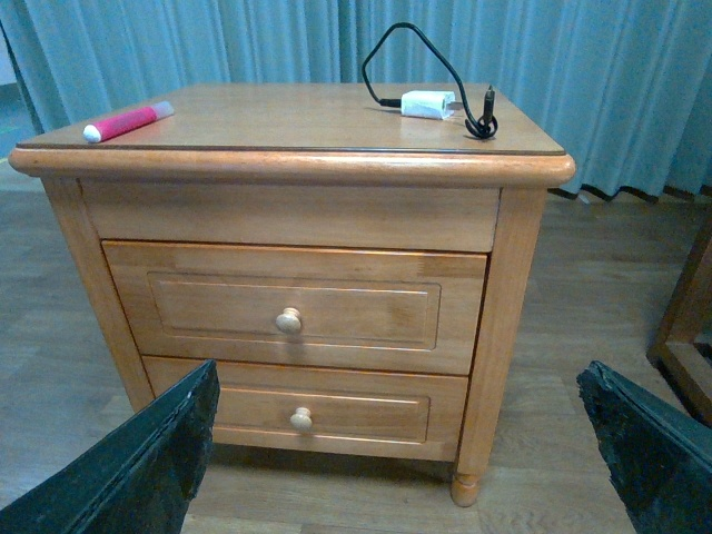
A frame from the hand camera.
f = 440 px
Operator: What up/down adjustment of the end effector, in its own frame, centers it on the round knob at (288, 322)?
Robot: Shift 18.6 centimeters down.
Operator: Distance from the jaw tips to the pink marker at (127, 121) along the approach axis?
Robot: Still 35.2 centimeters.
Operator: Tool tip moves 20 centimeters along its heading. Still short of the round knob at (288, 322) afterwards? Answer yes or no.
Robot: yes
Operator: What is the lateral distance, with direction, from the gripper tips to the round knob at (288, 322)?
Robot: That's 7.5 centimeters to the left.
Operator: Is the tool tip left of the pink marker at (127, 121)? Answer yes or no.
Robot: no
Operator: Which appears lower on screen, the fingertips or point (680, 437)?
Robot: In the photo, point (680, 437) appears lower than the fingertips.
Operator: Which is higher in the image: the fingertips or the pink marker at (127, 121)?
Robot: In the image, the pink marker at (127, 121) appears higher than the fingertips.
